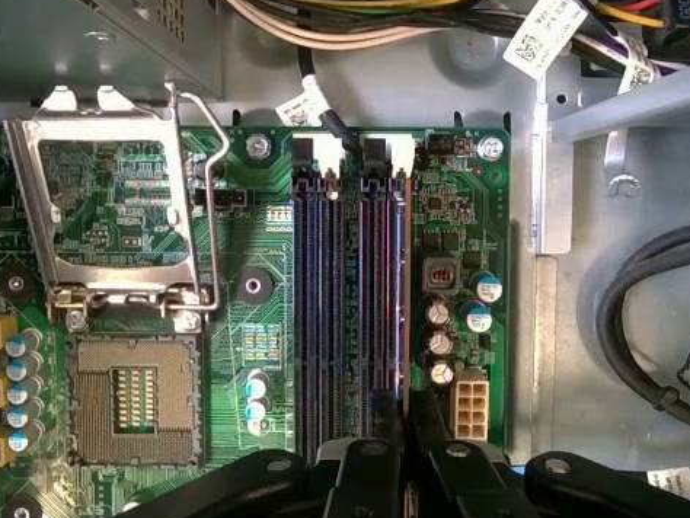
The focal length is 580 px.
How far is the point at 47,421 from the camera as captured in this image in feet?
0.619

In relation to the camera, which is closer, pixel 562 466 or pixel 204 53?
pixel 562 466

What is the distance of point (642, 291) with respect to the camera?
0.197m

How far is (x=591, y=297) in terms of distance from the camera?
197 millimetres

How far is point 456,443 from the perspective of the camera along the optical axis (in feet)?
0.413

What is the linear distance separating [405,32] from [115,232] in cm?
11.1

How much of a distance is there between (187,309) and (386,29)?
108 mm

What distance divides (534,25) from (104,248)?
5.64 inches

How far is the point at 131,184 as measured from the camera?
18.0cm

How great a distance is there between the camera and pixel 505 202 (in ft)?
0.590

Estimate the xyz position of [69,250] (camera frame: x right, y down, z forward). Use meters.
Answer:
(-0.086, -0.003, 0.182)

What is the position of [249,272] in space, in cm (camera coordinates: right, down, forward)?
(-3.0, 0.4, 18.2)

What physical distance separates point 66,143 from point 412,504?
0.475 feet

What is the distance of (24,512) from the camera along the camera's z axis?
0.192m

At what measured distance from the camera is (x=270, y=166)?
0.179 m

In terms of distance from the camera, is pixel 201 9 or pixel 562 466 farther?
pixel 201 9

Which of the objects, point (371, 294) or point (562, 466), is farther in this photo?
point (371, 294)

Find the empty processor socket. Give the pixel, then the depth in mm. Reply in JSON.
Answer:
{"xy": [130, 397], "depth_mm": 187}

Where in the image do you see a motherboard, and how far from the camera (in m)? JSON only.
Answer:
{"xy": [246, 297], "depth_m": 0.183}
